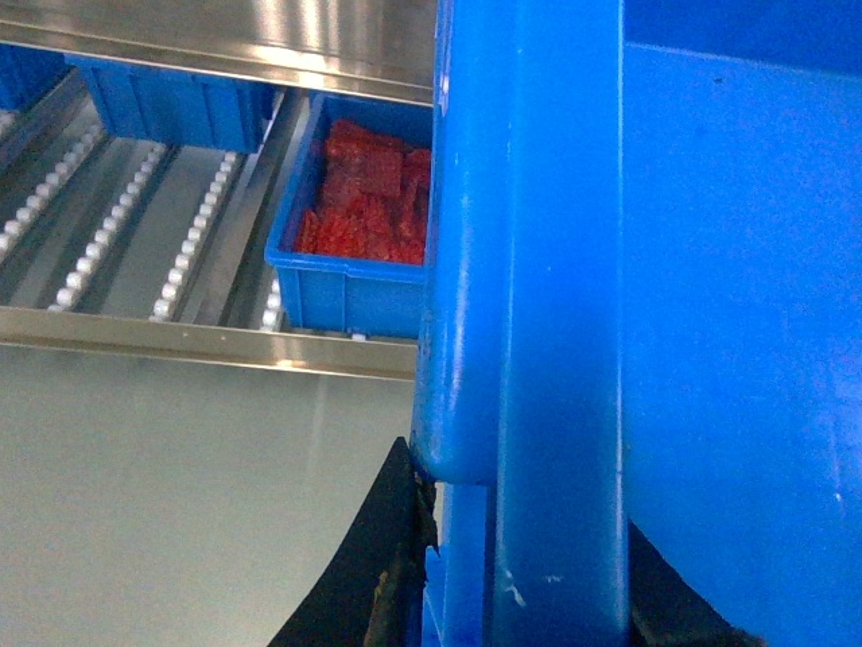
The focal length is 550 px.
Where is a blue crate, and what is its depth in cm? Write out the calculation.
Pixel: (169, 107)
Edges: (92, 95), (264, 120)
Span in pixels = √((264 - 92)² + (120 - 95)²) = 174 px
Physical span ≈ 32.4 cm
Distance from the camera = focal length × physical span / span in pixels = 550 × 32.4 / 174 = 102.4 cm
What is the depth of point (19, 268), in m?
0.960
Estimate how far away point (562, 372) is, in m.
0.066
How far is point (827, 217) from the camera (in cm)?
25.9
